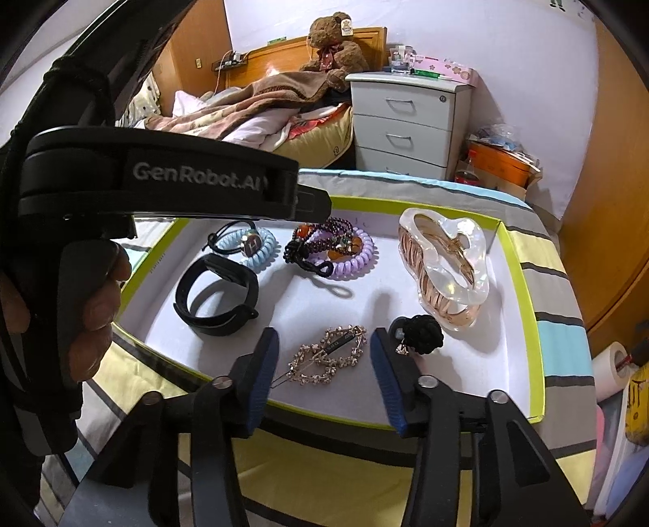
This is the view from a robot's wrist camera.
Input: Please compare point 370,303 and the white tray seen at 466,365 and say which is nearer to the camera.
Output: Looks like the white tray seen at 466,365.
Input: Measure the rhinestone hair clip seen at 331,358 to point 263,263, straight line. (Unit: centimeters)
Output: approx 9.3 cm
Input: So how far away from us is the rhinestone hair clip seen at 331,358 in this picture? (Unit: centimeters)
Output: Close to 13.5 cm.
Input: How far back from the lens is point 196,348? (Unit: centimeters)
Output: It's roughly 14.6 cm from the lens.
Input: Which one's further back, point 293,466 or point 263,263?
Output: The more distant is point 263,263.
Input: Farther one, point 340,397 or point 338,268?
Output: Point 338,268.
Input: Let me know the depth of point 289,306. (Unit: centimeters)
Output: The camera is 16.3 cm from point 289,306.
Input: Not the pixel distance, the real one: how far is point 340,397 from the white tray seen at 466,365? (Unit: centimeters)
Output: The distance is about 7.6 cm.
